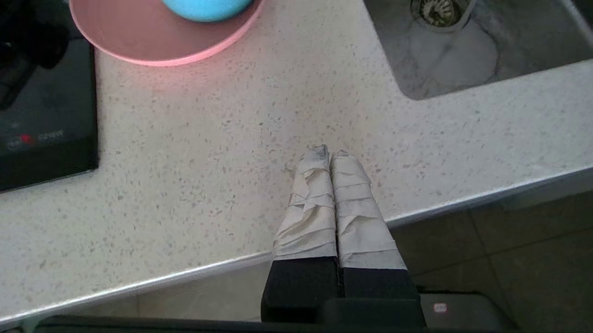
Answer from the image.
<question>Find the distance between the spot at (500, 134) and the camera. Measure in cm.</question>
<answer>27.5 cm</answer>
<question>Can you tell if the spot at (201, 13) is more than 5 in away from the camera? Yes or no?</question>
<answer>Yes</answer>
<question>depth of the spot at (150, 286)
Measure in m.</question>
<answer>0.251 m</answer>
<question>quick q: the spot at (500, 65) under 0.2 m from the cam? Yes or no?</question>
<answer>No</answer>
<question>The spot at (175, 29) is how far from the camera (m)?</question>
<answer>0.312 m</answer>
